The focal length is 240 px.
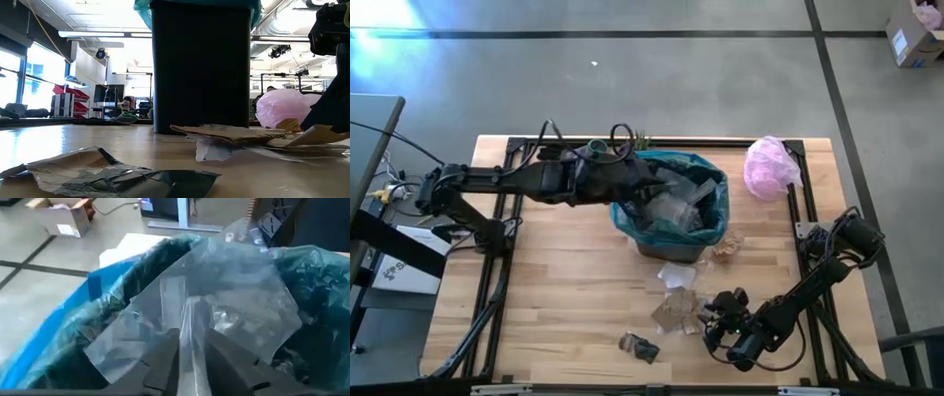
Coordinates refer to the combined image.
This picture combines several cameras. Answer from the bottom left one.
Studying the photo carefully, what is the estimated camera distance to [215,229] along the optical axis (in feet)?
7.652

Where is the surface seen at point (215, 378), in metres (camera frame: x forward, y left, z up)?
(0.085, -0.014, -0.028)

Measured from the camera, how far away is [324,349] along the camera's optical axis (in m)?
0.202

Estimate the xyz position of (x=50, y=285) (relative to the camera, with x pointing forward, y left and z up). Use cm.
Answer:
(197.4, 102.5, 9.6)

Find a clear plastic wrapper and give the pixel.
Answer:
(214, 308)

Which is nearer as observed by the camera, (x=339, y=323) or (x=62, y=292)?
(x=339, y=323)

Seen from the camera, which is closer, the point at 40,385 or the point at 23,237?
the point at 40,385

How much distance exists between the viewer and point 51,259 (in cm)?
223.1

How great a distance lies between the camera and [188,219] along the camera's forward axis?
233.8 cm

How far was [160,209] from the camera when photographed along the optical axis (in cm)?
249.8

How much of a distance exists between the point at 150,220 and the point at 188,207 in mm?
536

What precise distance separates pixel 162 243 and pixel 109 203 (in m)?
3.105

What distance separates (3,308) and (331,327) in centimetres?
217.9

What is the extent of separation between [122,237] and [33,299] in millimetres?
1008

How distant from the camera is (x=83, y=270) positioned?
2.085m

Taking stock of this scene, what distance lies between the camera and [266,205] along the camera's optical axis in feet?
8.095

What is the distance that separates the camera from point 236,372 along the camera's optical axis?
0.217ft

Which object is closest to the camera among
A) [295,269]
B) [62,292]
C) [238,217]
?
[295,269]
